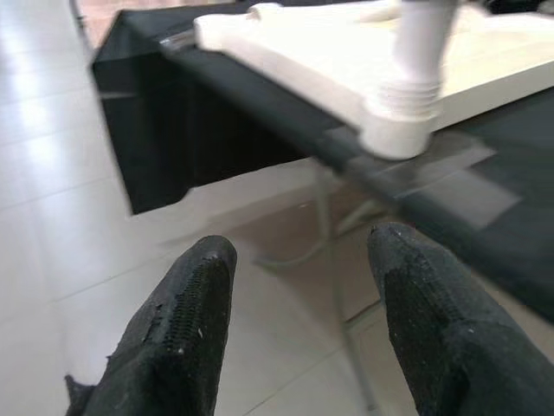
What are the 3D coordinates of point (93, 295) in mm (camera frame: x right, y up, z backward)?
(-479, -223, -897)

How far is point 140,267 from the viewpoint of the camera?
0.97 metres

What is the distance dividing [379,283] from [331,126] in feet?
0.83

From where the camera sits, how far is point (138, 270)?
0.96m

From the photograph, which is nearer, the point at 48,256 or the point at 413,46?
the point at 413,46

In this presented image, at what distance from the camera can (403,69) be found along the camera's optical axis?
0.25 m

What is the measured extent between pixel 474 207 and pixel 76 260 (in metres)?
1.04

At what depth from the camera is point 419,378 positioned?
2.67 inches

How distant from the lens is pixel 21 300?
883 mm

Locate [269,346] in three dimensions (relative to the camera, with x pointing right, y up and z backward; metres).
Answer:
(-0.023, -0.321, -0.816)

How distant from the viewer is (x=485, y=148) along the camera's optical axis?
1.029ft

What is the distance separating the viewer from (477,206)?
252 mm

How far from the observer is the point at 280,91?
14.98 inches

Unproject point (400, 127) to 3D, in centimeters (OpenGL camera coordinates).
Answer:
(9.2, 6.2, -26.6)

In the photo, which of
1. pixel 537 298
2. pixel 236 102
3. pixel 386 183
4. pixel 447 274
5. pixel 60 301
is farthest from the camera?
pixel 60 301

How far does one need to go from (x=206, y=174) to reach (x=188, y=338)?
85.6 cm

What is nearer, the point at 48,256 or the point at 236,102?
the point at 236,102

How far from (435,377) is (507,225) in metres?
0.22

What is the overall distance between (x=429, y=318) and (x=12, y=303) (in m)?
1.09

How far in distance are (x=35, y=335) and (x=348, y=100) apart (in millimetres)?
899

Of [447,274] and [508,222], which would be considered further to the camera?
[508,222]

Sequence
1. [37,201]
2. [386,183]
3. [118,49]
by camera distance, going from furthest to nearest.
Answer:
1. [37,201]
2. [118,49]
3. [386,183]

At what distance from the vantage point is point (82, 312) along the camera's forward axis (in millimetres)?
860
